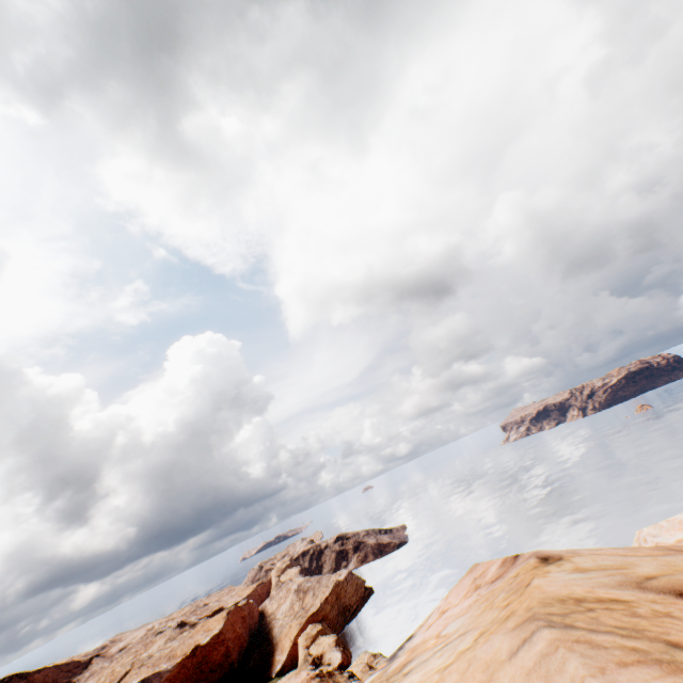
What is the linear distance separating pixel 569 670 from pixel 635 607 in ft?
4.72

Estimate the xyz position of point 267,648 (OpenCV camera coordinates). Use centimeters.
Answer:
(-1397, 5778, 6431)

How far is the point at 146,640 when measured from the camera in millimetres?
75750

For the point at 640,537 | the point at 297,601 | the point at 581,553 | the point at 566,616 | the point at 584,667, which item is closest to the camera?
the point at 584,667

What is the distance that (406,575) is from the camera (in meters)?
77.9

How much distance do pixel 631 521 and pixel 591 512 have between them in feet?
33.6

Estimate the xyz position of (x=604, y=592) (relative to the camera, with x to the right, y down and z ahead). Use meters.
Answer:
(2.76, 2.64, 3.59)

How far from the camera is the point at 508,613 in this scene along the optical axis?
3797mm

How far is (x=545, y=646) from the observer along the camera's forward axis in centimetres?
268

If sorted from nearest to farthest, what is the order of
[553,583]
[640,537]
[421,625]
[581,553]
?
1. [553,583]
2. [581,553]
3. [421,625]
4. [640,537]

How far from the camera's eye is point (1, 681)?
69.4 m

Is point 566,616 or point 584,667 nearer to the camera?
point 584,667

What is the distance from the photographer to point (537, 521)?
7444cm

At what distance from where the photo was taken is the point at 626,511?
60.7 meters

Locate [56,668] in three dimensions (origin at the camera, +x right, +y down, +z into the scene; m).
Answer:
(-63.01, 72.20, 75.38)

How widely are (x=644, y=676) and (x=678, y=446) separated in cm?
11155

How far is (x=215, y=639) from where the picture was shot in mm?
58906

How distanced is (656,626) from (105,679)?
285 ft

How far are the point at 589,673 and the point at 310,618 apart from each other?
7741cm

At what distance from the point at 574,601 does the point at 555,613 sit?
43 centimetres

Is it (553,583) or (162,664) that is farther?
(162,664)

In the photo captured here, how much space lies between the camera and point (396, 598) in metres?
68.8

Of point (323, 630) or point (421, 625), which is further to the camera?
point (323, 630)
